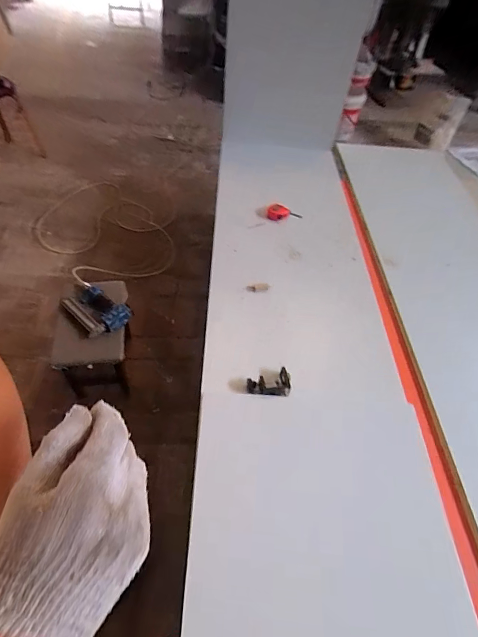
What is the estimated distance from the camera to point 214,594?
858 mm

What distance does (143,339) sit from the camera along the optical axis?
1777 mm

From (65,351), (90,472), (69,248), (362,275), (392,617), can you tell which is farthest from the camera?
(69,248)

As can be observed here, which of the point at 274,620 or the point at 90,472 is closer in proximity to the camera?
the point at 90,472

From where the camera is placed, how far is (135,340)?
177.9cm

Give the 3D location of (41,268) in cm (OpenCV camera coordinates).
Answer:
(-118.6, -30.0, 215.2)

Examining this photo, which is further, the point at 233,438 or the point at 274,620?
the point at 233,438

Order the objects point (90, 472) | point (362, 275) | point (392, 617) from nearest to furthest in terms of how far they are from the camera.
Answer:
point (90, 472) < point (392, 617) < point (362, 275)

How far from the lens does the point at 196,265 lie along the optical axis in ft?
7.331

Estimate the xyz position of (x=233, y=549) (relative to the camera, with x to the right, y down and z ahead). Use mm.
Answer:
(-13, 592, 920)

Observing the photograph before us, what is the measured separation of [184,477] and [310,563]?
0.652 meters

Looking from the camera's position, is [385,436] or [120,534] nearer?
[120,534]

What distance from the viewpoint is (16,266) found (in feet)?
6.974

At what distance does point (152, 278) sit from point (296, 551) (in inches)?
57.02

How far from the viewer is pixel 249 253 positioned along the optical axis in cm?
150.2

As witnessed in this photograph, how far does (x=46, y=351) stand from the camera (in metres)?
1.715

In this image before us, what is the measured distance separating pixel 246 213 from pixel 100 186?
1523 millimetres

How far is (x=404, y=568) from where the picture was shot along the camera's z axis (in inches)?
33.42

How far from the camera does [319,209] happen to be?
1.685 m

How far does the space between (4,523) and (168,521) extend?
125.2 centimetres

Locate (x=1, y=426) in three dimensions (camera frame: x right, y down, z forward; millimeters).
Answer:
(-208, 95, 314)

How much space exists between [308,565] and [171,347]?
1.101 meters

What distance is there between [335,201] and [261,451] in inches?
48.43
